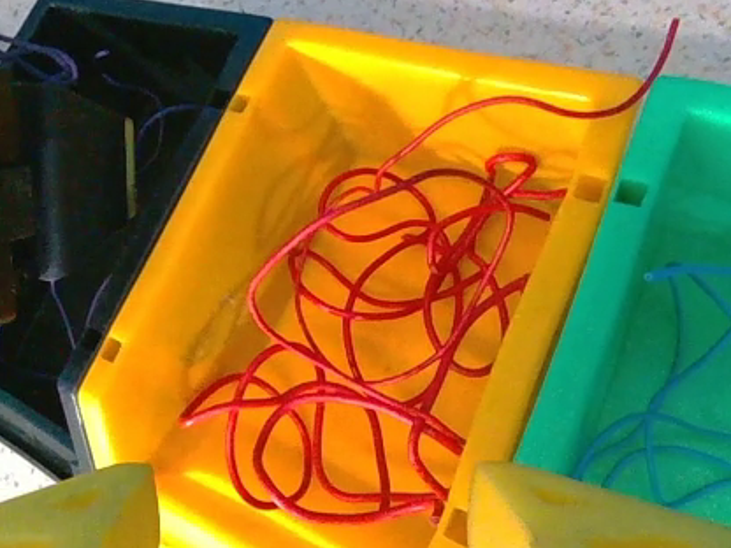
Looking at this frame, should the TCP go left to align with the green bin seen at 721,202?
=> No.
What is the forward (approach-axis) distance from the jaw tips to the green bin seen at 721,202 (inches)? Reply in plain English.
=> The forward offset of the green bin seen at 721,202 from the gripper's fingertips along the gripper's pointing direction is 4.5 in.
